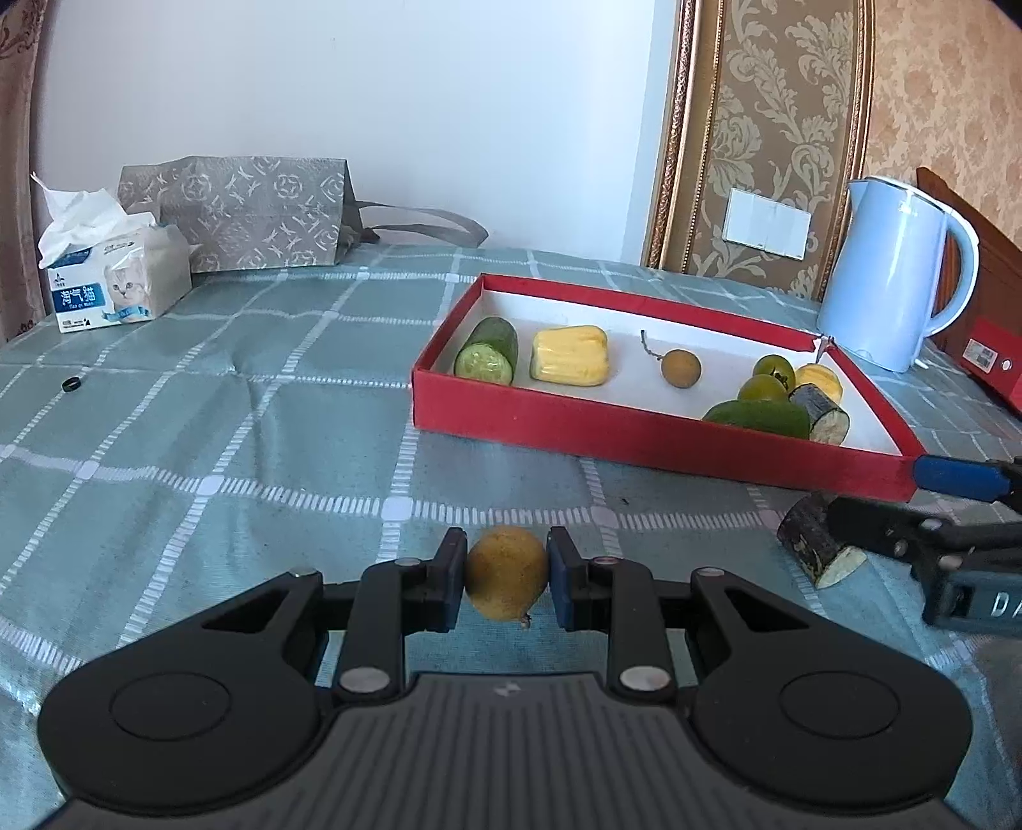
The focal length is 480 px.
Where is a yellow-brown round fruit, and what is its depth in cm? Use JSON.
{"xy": [505, 569], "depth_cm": 12.5}
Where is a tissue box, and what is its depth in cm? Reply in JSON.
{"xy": [129, 278], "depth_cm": 30.5}
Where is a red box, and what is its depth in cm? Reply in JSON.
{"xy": [633, 419], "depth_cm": 21.7}
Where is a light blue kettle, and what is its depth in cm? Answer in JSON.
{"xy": [881, 289], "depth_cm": 42.4}
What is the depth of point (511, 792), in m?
0.04
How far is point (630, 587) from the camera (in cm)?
8.8
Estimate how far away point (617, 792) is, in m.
0.04
